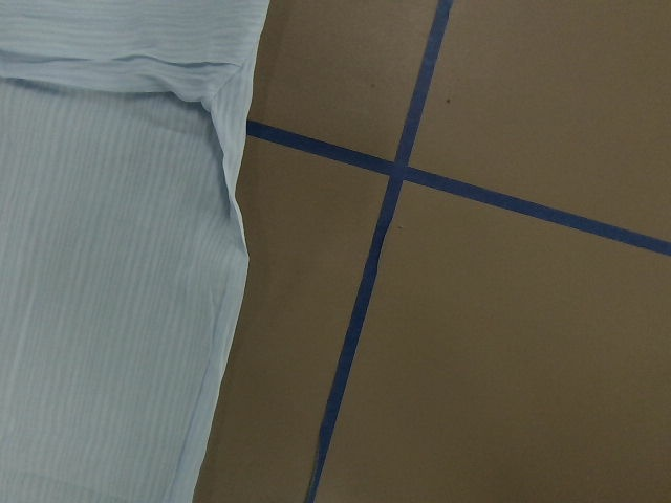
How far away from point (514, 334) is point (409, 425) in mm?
101

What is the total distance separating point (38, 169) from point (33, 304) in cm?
8.7

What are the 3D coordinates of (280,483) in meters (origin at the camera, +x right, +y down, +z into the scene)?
(-0.039, 0.164, 0.339)

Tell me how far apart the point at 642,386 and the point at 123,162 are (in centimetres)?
40.8

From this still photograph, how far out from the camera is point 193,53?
310 mm

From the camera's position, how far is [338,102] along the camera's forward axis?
332 mm

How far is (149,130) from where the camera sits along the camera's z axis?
12.48 inches

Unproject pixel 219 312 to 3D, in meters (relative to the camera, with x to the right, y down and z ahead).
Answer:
(-0.078, 0.042, 0.324)

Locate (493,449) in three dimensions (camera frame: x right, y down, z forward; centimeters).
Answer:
(11.5, 14.6, 35.5)

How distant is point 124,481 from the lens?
325 mm

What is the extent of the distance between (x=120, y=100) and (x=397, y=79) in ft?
0.608

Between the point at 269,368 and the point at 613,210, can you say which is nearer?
the point at 269,368

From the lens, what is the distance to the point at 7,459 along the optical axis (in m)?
0.316

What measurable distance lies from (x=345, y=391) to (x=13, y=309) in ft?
0.741

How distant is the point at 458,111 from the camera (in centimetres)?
34.1

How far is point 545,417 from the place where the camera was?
359mm

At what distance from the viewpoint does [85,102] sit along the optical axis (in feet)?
1.026

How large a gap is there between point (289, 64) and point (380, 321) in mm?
187

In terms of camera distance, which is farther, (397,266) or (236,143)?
(397,266)

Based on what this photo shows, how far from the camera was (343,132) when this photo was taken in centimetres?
33.3

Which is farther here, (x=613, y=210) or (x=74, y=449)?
(x=613, y=210)
